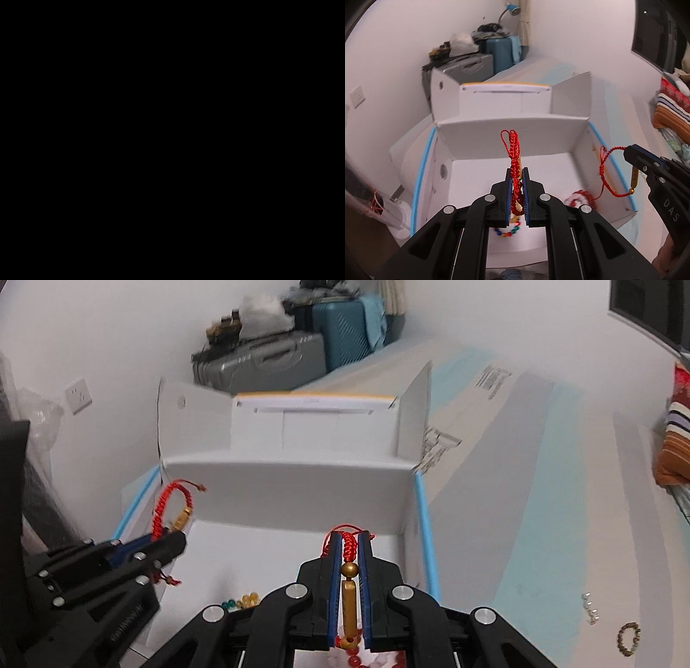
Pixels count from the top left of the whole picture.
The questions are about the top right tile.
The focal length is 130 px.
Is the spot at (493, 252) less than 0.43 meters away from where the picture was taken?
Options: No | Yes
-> Yes
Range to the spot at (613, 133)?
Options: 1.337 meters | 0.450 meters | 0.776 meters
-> 0.450 meters
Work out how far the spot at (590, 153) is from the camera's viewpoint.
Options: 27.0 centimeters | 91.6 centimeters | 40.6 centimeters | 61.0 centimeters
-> 27.0 centimeters
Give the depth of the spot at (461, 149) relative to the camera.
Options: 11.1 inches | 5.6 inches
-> 11.1 inches
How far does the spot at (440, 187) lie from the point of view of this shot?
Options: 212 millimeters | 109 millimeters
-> 212 millimeters
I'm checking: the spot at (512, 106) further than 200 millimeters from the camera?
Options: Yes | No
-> Yes
